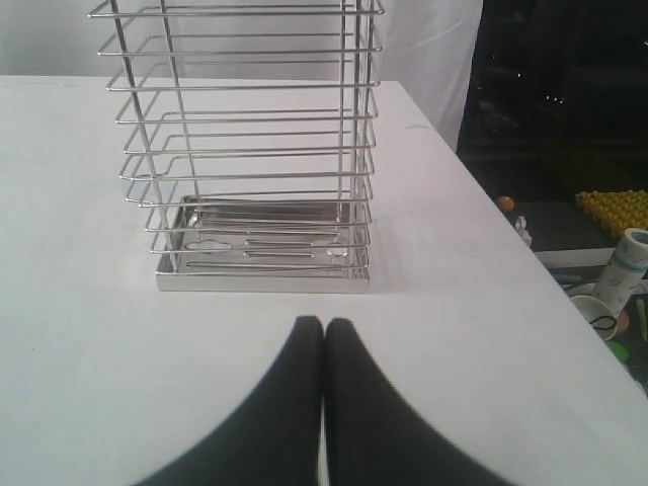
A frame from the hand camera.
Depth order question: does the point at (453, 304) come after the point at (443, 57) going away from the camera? nope
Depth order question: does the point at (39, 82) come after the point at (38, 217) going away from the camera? yep
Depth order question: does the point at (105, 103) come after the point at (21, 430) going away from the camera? yep
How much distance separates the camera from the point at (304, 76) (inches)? 32.9 in
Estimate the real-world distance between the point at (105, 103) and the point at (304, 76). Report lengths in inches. 13.3 in
